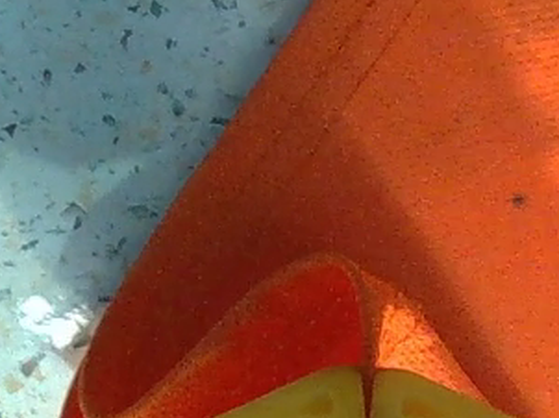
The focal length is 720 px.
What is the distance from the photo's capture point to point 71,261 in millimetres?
119

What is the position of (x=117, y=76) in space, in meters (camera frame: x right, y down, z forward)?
(-0.024, -0.020, 0.110)

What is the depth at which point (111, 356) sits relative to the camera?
12.1 centimetres

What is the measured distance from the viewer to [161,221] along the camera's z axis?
0.119 meters

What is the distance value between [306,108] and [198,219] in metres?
0.025

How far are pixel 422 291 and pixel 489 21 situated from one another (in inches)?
1.99

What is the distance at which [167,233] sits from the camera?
11.8 centimetres

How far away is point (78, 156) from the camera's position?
11.3cm

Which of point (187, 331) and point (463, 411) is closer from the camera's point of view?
point (463, 411)

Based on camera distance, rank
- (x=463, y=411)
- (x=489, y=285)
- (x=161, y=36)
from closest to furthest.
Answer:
(x=463, y=411), (x=161, y=36), (x=489, y=285)

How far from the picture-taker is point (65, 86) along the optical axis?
0.357 ft

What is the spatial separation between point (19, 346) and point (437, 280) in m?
0.072

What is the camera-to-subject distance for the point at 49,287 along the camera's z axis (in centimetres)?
12.0

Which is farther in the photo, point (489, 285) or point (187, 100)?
point (489, 285)

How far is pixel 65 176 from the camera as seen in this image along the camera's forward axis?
11.4 cm

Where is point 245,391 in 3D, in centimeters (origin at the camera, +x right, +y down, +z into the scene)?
(-0.5, 2.8, 11.4)

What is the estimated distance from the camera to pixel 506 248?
13.5 centimetres

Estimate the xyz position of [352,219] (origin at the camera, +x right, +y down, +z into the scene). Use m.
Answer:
(0.013, 0.002, 0.125)

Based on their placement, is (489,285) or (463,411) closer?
(463,411)

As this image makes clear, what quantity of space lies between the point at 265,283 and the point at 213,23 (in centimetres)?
4.2

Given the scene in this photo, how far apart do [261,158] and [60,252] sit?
0.035m

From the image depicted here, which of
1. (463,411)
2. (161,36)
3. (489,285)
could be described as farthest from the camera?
(489,285)

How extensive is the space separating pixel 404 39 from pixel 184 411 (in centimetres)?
6.8
